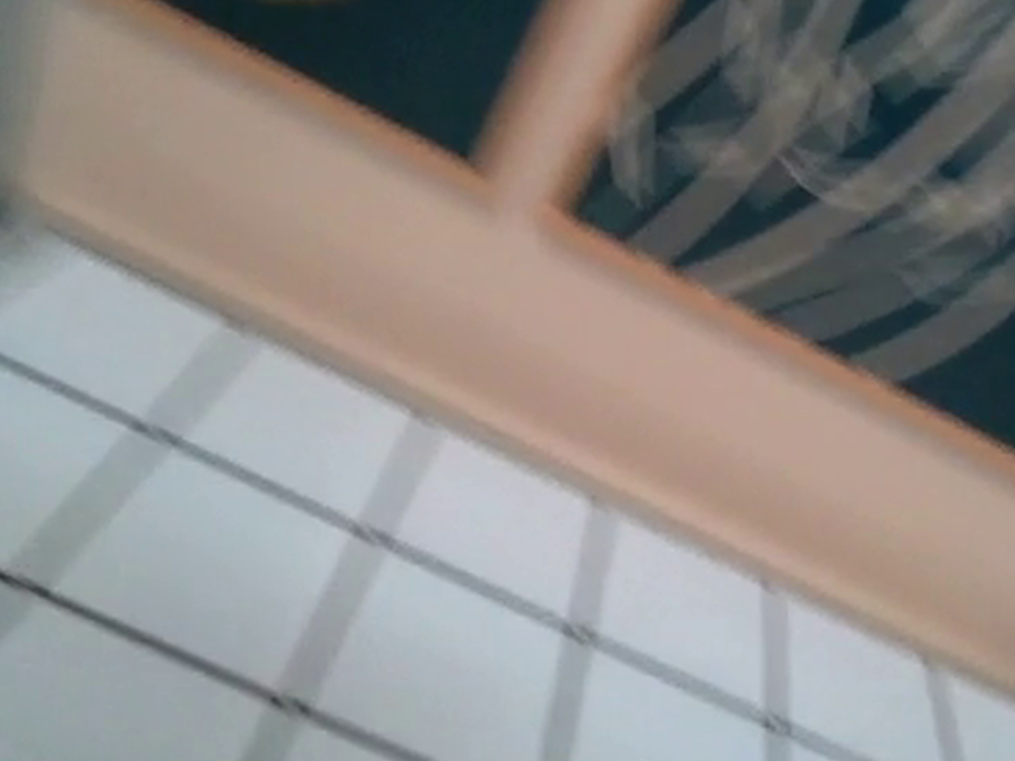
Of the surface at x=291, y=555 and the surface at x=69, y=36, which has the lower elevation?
the surface at x=291, y=555
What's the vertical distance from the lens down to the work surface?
approx. 312 mm
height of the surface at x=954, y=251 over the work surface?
approx. 188 mm
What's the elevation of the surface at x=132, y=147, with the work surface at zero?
approx. 40 mm
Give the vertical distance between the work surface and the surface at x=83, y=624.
approx. 0 mm
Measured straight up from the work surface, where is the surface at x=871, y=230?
approx. 178 mm
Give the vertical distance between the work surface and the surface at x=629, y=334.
approx. 74 mm
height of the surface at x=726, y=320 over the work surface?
approx. 105 mm
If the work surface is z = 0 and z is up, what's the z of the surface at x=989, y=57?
approx. 268 mm
